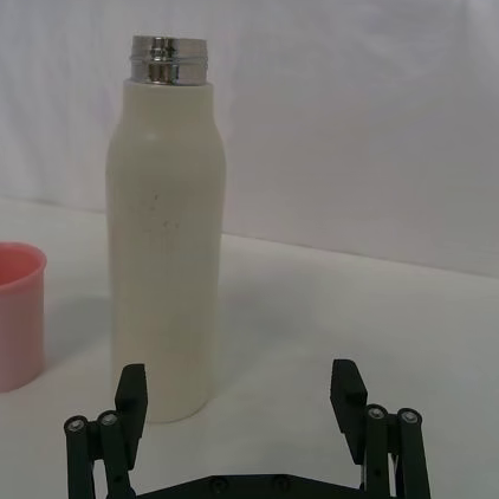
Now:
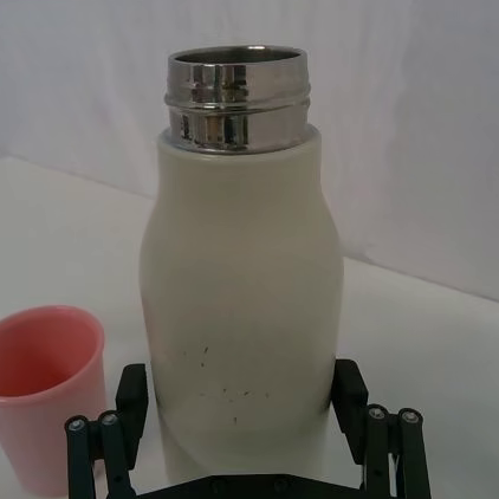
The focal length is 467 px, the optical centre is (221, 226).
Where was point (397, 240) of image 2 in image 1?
[242, 209]
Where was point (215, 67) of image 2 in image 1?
[161, 39]
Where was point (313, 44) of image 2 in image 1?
hidden
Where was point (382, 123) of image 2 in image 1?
[225, 121]
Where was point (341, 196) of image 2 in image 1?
hidden
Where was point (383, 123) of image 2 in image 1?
[226, 121]
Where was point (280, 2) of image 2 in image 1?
[145, 32]
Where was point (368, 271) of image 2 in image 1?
[223, 236]
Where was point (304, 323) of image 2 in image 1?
[210, 176]
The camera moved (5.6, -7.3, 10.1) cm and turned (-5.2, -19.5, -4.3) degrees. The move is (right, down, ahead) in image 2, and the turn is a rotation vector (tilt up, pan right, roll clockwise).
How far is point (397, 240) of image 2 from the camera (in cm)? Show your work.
Match in image 1: (242, 209)
Lens distortion: small
With the camera's turn undone = (242, 209) rotated by (5.2, 19.5, 4.3) degrees = (414, 171)
Shift in y = 171 − 240 = -69 px
Pixels from centre = 171 − 226 = -55 px
Depth = (focal length × move down − pixels from centre × move ahead) ÷ shift = (467 × (-7.3) − (-55) × 10.1) ÷ (-69) = (-3409.1 − (-555.5)) ÷ (-69) = -2853.6 ÷ (-69) = 41.4 cm
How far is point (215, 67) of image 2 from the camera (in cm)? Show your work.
Match in image 1: (161, 39)
Lens distortion: small
With the camera's turn undone = (161, 39) rotated by (5.2, 19.5, 4.3) degrees = (340, -15)
Shift in x = 340 − 215 = 125 px
Pixels from centre = 340 − 221 = 119 px
Depth = (focal length × move right − pixels from centre × move ahead) ÷ shift = (467 × 5.6 − 119 × 10.1) ÷ 125 = (2615.2 − 1201.9) ÷ 125 = 1413.3 ÷ 125 = 11.3 cm
